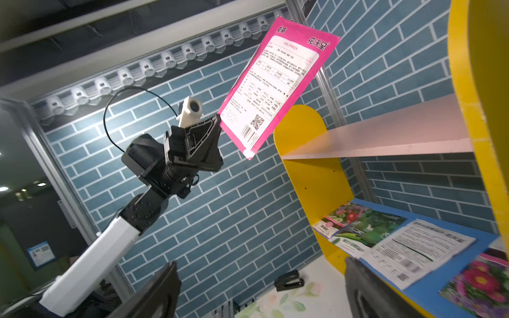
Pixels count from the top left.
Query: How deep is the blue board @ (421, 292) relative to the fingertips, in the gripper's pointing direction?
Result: About 12 cm along the axis.
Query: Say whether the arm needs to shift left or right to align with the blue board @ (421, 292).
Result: Easy: right.
